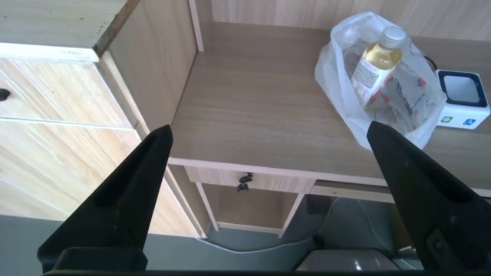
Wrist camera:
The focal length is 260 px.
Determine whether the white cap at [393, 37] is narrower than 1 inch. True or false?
false

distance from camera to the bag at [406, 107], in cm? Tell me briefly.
From the lens, the bag at [406, 107] is about 52.1 centimeters away.

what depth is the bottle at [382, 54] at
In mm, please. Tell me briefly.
The bottle at [382, 54] sits 442 millimeters from the camera.

